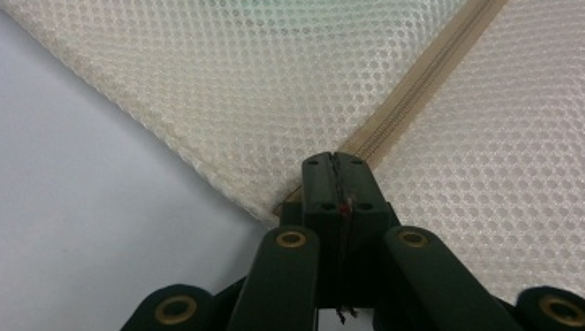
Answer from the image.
point 459,44 distance to camera = 14.6 centimeters
camera range to point 514,57 = 14.4 centimeters
point 492,180 distance from lens = 10.5 centimeters
point 477,91 z-depth = 13.1 centimeters
depth reading for point 517,118 = 12.0 centimeters
which nearer point 490,162 or point 380,260 = point 380,260
